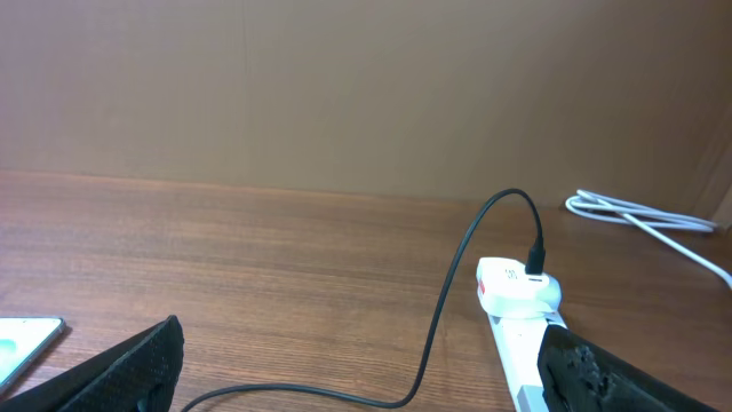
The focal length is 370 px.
how far till the fingertips are even with the phone
Round it. Write numbers in words.
seventeen centimetres

Which way is the phone from the fingertips, left or right, and how far? Round it. Write numbers in words.
left by twenty-nine centimetres

